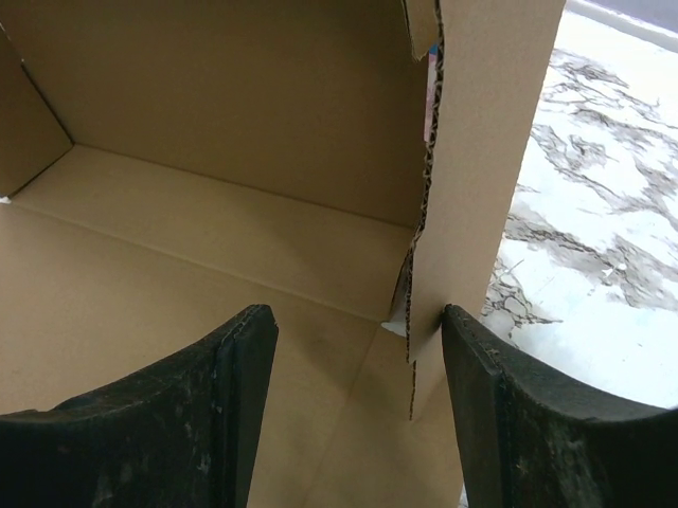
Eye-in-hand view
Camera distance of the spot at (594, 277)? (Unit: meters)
0.234 meters
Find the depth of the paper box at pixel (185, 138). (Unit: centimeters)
27.5 centimeters
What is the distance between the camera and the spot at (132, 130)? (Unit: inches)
11.4 inches
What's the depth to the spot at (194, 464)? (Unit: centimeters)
8.5 centimeters
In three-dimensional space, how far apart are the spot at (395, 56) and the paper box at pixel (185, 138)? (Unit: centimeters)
14.8 centimeters
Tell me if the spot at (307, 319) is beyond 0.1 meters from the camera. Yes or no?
Yes
